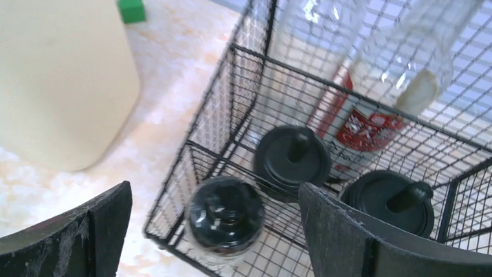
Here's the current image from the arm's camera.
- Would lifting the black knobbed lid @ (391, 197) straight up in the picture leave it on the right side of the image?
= yes
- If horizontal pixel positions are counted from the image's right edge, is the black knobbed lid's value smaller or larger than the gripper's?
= smaller
